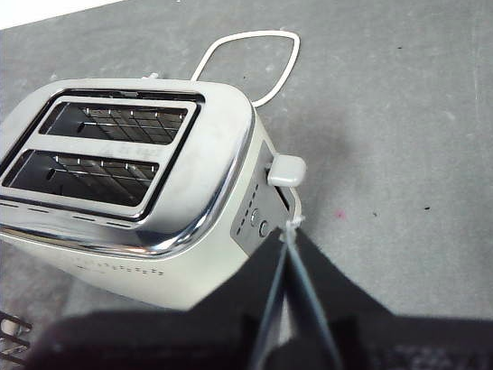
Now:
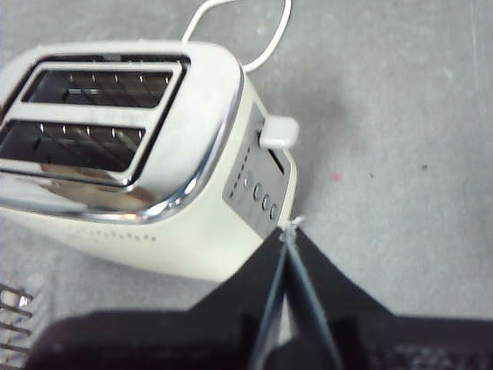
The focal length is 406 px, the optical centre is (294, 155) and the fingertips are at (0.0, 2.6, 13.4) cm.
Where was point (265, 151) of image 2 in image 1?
[272, 188]
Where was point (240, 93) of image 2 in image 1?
[251, 132]
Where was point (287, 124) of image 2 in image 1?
[294, 162]
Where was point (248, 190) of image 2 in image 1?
[255, 227]
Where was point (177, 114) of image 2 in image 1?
[190, 150]
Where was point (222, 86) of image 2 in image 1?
[234, 125]
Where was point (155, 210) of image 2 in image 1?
[164, 245]
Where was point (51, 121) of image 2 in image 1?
[67, 152]
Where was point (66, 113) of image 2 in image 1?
[82, 145]
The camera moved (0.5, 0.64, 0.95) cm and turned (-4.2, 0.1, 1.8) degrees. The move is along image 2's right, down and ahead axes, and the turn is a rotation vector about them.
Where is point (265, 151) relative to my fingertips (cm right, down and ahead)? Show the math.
Match in image 1: (272, 188)
Lens distortion: small
With the camera's turn undone = (272, 188) rotated by (4.2, -0.1, -1.8) degrees = (272, 159)
Disparity in y = 159 - 151 = 8 px, too small to triangulate
Depth by eye ~ 32.7 cm
Right of the camera = (x - centre x) * depth / focal length = (265 - 294) * 32.7 / 406 = -2.3 cm
Down from the camera = (y - centre y) * depth / focal length = (151 - 155) * 32.7 / 406 = -0.3 cm
Offset = (right, down, depth) - fingertips = (-2.3, -0.3, 32.7) - (0.0, 2.6, 13.4) = (-2.3, -2.9, 19.3) cm
Between the fingers? no
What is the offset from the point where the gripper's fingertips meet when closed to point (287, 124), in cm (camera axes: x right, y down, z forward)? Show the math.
Match in image 1: (294, 162)
Lens distortion: small
With the camera's turn undone = (294, 162) rotated by (4.2, -0.1, -1.8) degrees = (293, 132)
Disparity in y = 132 - 124 = 8 px, too small to triangulate
Depth by eye ~ 31.6 cm
Right of the camera = (x - centre x) * depth / focal length = (287 - 294) * 31.6 / 406 = -0.5 cm
Down from the camera = (y - centre y) * depth / focal length = (124 - 155) * 31.6 / 406 = -2.4 cm
Offset = (right, down, depth) - fingertips = (-0.5, -2.4, 31.6) - (0.0, 2.6, 13.4) = (-0.5, -5.0, 18.2) cm
Between the fingers? no
